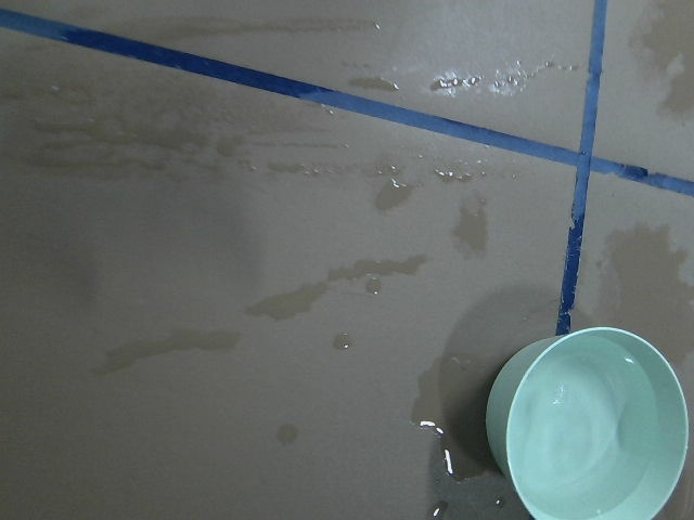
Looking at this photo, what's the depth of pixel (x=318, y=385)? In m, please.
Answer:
0.290 m
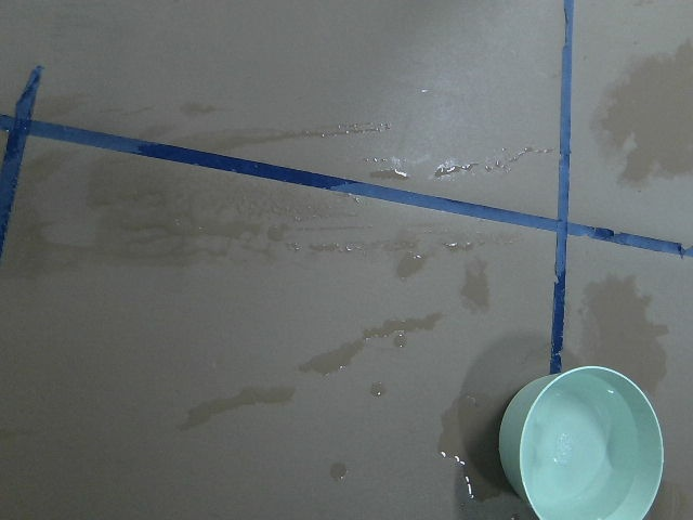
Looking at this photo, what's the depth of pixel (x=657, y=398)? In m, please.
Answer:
0.419 m
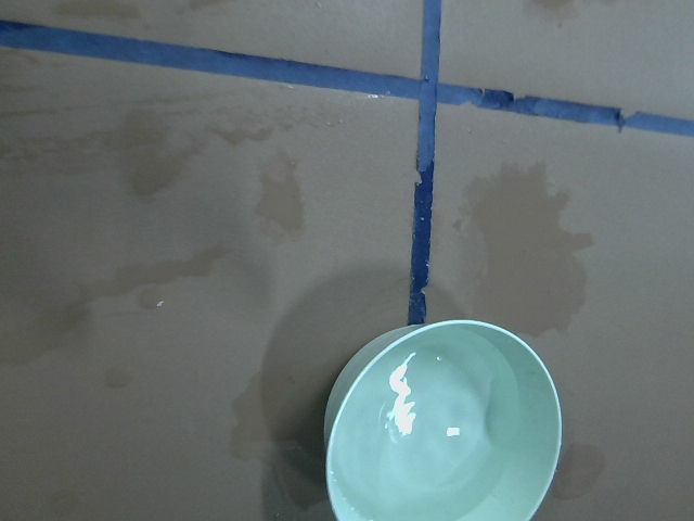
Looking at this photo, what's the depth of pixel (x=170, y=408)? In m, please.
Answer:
0.230 m
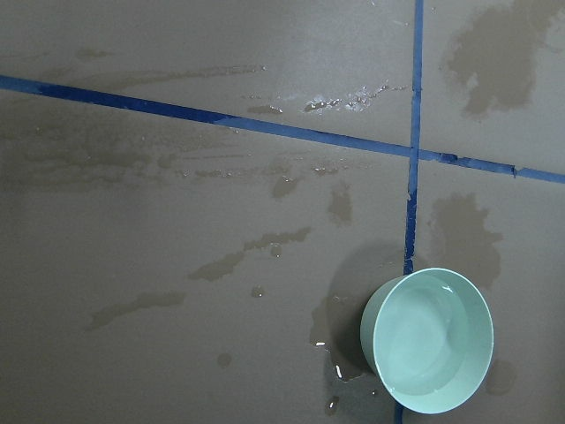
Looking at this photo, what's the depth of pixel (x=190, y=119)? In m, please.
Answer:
0.336 m
